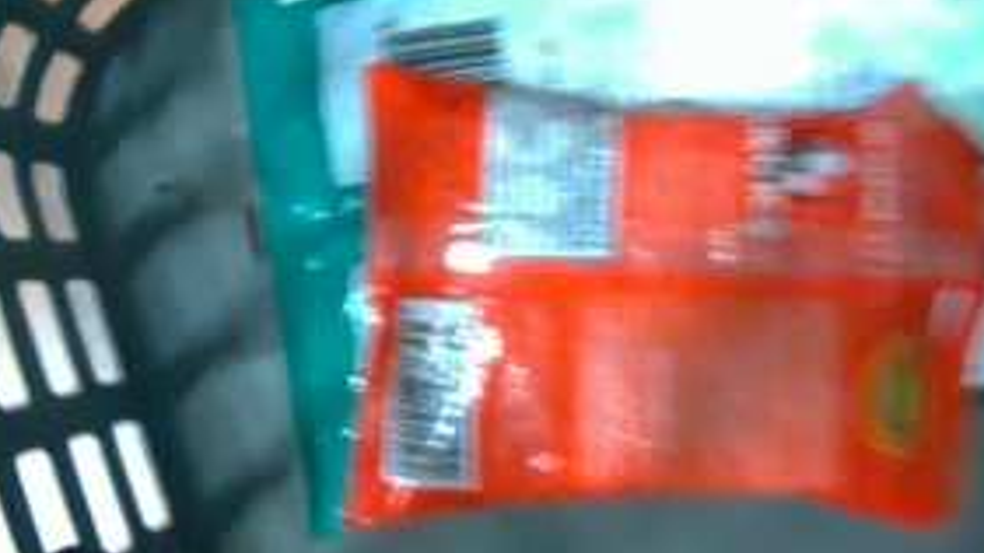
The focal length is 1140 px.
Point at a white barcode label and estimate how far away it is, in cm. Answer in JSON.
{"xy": [439, 327], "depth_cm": 25.9}
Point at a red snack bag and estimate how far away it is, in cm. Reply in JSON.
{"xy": [681, 281], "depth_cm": 26.4}
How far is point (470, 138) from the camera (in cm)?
26.5
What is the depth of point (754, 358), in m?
0.265
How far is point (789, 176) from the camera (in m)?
0.269
